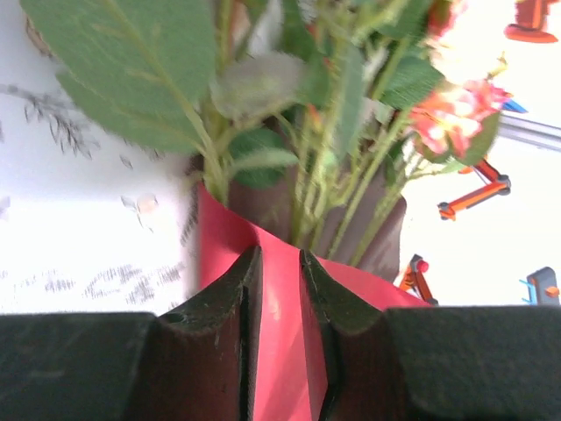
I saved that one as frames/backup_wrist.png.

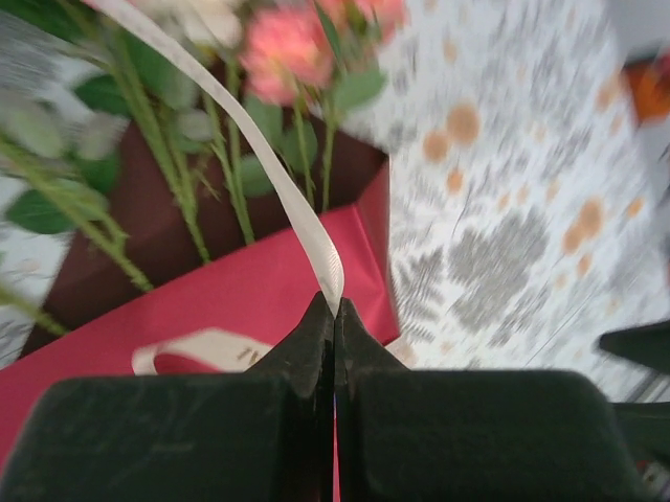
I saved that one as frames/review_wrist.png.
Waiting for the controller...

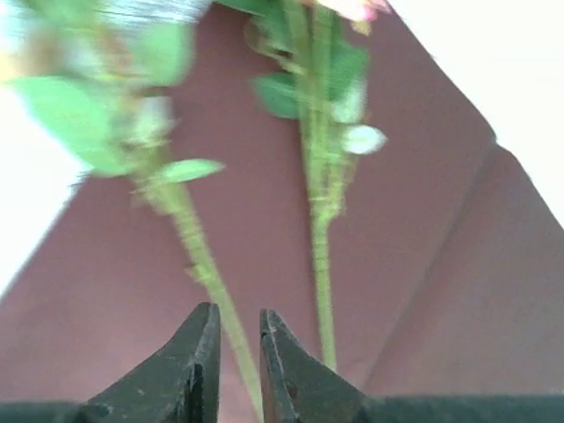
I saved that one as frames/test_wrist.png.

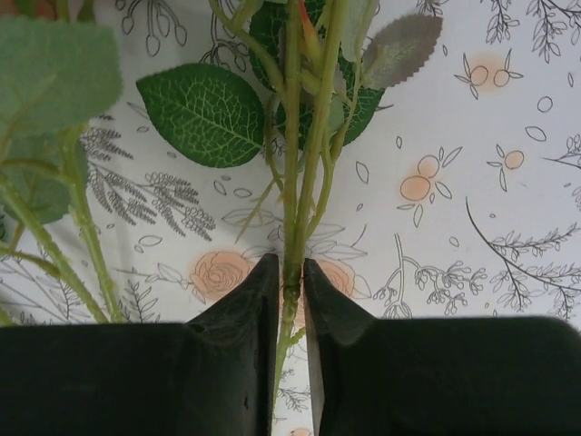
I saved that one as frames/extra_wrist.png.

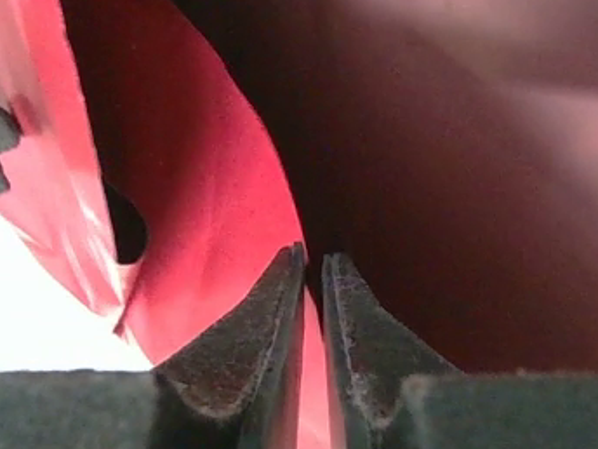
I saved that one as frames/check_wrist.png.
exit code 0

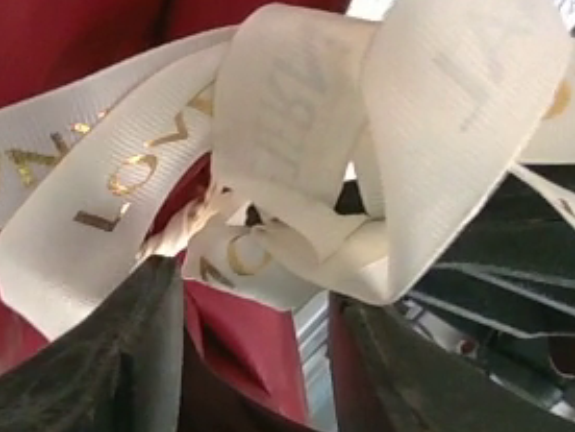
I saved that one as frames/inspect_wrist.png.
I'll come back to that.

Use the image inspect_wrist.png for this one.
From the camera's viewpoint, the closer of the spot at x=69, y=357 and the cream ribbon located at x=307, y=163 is the spot at x=69, y=357.
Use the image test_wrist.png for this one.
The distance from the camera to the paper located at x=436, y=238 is 43 cm.
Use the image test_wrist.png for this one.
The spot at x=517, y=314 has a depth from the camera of 50 cm.
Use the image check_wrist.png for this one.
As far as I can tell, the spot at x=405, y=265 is 21 cm from the camera.
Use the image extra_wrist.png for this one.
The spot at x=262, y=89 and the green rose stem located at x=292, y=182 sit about 3 cm from each other.
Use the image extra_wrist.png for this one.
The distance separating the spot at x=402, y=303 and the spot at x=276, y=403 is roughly 9 cm.
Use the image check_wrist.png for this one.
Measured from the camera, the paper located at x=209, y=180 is 21 cm away.
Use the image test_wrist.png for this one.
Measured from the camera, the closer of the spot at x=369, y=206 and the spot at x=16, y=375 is the spot at x=16, y=375.
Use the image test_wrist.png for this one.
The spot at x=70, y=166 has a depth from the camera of 27 cm.
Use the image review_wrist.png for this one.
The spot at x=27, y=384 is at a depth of 22 cm.
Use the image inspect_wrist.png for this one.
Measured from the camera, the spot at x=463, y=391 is 9 cm away.
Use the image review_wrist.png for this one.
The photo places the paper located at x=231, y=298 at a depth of 26 cm.
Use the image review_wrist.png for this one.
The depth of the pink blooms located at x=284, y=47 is 26 cm.
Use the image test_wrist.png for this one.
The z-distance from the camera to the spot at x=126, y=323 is 30 cm.
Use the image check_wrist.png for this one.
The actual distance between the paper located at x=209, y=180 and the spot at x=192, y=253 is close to 3 cm.
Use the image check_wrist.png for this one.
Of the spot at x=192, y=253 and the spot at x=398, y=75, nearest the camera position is the spot at x=398, y=75.
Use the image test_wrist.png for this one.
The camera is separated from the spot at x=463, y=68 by 43 cm.
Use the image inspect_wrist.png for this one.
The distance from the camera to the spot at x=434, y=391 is 9 cm.
